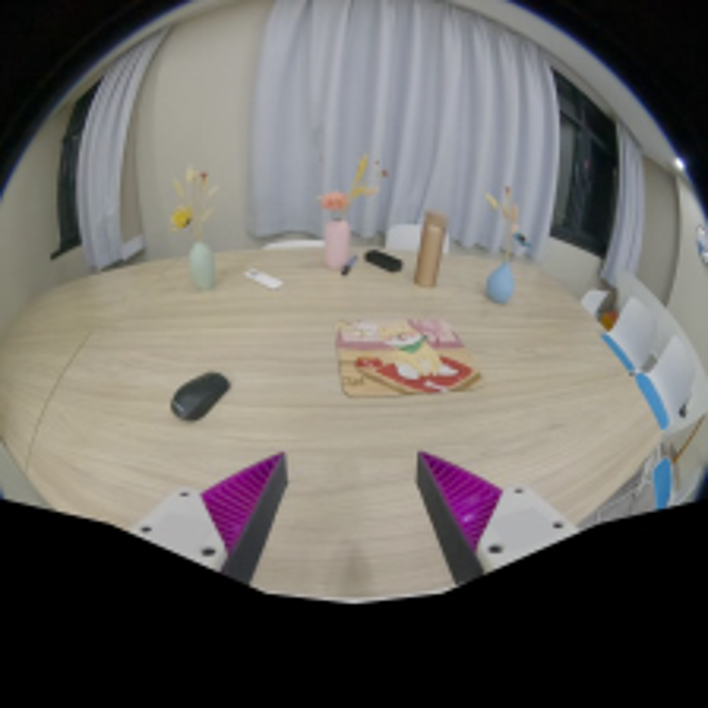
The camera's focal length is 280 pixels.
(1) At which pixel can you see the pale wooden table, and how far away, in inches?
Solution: (317, 428), 14.8 inches
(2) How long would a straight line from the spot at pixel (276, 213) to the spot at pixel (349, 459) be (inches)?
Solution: I get 47.5 inches.
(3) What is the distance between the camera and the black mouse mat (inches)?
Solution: I can't answer that: there isn't a black mouse mat in the photo.
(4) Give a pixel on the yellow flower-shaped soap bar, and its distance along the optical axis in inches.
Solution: I can't spot any yellow flower-shaped soap bar.
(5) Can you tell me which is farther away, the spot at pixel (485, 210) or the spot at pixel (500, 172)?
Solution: The spot at pixel (485, 210), it's more distant.
